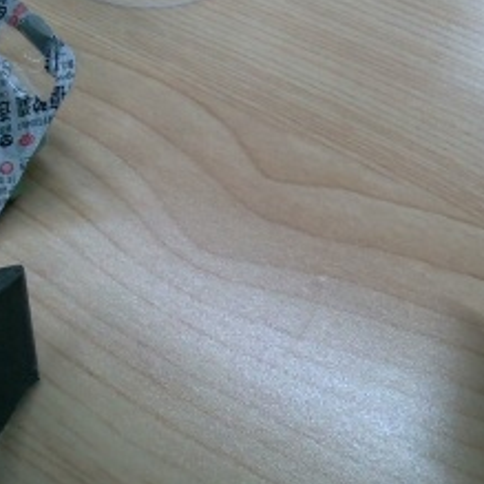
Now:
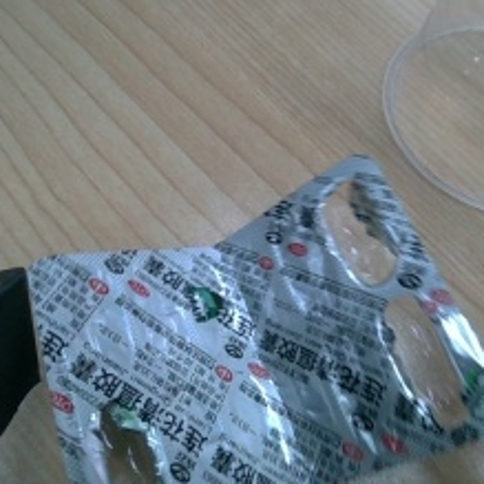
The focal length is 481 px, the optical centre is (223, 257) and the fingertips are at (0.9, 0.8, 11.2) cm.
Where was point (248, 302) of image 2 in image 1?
out of view
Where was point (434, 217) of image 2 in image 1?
[98, 21]
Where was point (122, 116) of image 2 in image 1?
out of view
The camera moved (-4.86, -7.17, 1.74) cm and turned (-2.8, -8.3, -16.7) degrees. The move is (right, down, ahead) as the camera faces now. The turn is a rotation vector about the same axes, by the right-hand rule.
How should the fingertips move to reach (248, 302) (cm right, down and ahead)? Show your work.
Match in image 1: out of view, so can't triangulate
Depth: about 10.5 cm
Right of the camera = (x - centre x) * depth / focal length = (248 - 223) * 10.5 / 481 = 0.5 cm
Down from the camera = (y - centre y) * depth / focal length = (302 - 257) * 10.5 / 481 = 1.0 cm
Offset = (right, down, depth) - fingertips = (0.5, 1.0, 10.5) - (0.9, 0.8, 11.2) = (-0.4, 0.2, -0.7) cm
Is that point where the fingertips would close? yes
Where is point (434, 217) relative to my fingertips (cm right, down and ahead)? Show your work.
Match in image 1: (98, 21)
Lens distortion: small
Corrected for the turn = (98, 21) rotated by (2.8, 8.3, 16.7) degrees = (243, -21)
Disparity in y = -21 - 217 = -238 px
Pixels from centre = -21 - 257 = -278 px
Depth = (focal length * move down - pixels from centre * move ahead) / disparity = (481 * (-7.17) - (-278) * 1.74) / (-238) = (-3448.77 - (-483.72)) / (-238) = -2965.05 / (-238) = 12.5 cm
Right of the camera = (x - centre x) * depth / focal length = (434 - 223) * 12.5 / 481 = 5.5 cm
Down from the camera = (y - centre y) * depth / focal length = (217 - 257) * 12.5 / 481 = -1.0 cm
Offset = (right, down, depth) - fingertips = (5.5, -1.0, 12.5) - (0.9, 0.8, 11.2) = (4.6, -1.8, 1.3) cm
Is that point where the fingertips would close? no
